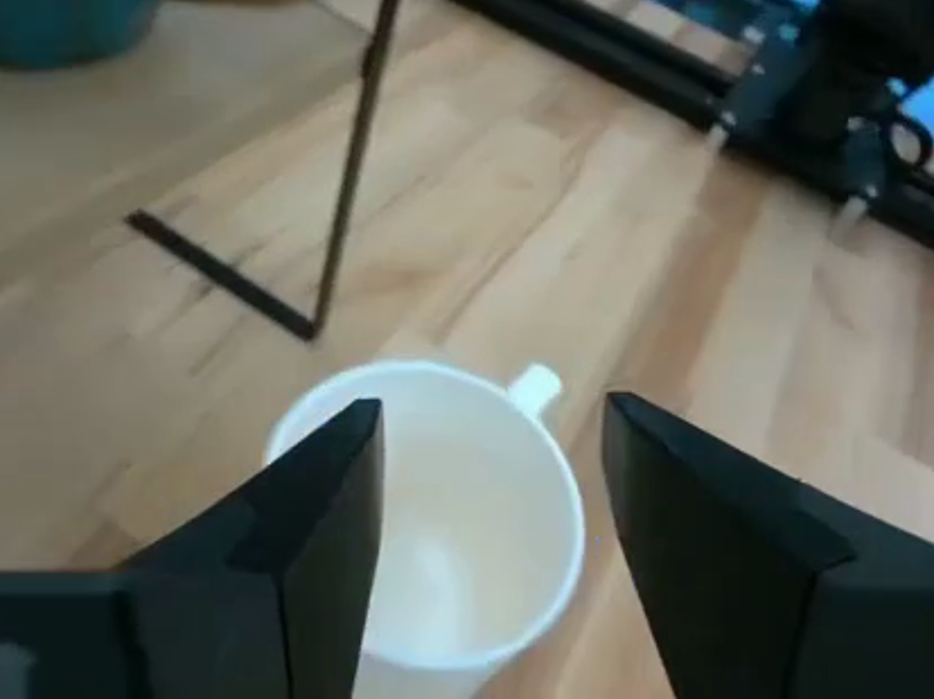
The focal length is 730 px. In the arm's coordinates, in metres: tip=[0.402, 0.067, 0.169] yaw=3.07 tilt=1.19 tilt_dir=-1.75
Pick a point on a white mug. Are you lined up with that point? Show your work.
White mug: pixel (427, 517)
Going straight down, the gripper lands at: (372, 642)
Gap right in the image ≈ 0.027 m
Gap up in the image ≈ 0.067 m
Image right, in the arm's axes = (cos(yaw), sin(yaw)) = (cos(3.07), sin(3.07)) = (-0.997, 0.072)
Image up, in the arm's axes = (-sin(yaw), cos(yaw)) = (-0.072, -0.997)
Move = gap right * image right + gap up * image up = 0.027 * (-0.997, 0.072) + 0.067 * (-0.072, -0.997) = (-0.032, -0.065) m
New position = tip + move = (0.402, 0.067) + (-0.032, -0.065) = (0.370, 0.002) m
Distance to move = sqrt((-0.032)^2 + (-0.065)^2) = 0.072 m
Lined up (within 0.02 m)? 0.072 >= 0.02, so no
